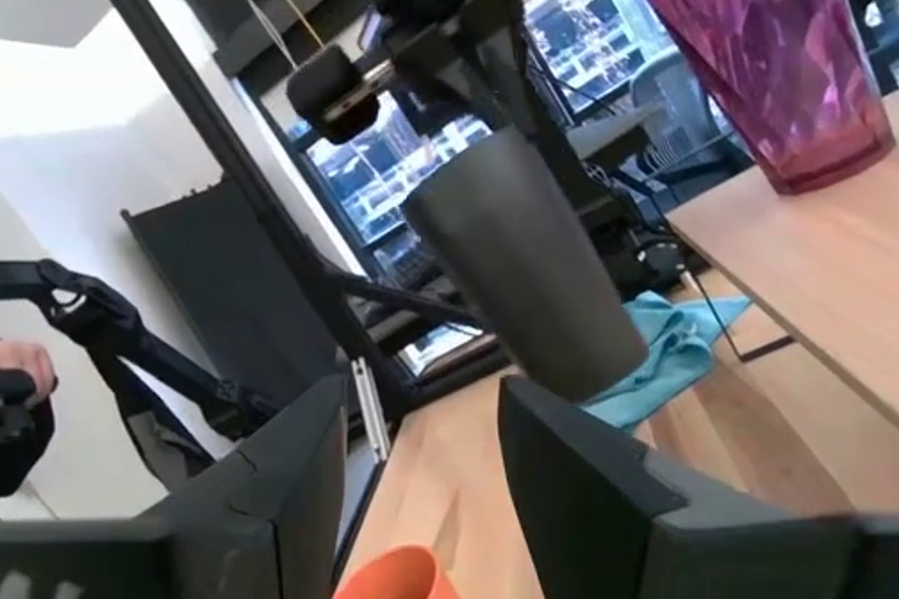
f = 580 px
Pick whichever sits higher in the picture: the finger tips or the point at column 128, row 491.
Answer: the finger tips
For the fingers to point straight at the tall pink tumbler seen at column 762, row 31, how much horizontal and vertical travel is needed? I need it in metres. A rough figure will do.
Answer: right by 0.22 m; up by 0.09 m
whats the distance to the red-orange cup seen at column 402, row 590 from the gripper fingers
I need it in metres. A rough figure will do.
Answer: 0.29 m
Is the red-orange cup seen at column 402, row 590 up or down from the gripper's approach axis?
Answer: down
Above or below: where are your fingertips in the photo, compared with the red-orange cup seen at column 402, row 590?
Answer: above
